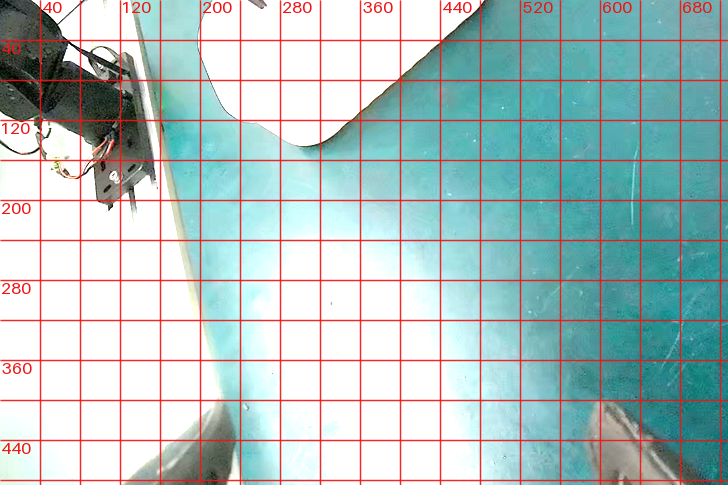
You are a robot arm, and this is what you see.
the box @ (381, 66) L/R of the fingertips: Left
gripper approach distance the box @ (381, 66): 0.241 m
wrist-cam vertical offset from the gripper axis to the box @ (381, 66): Up 0.058 m
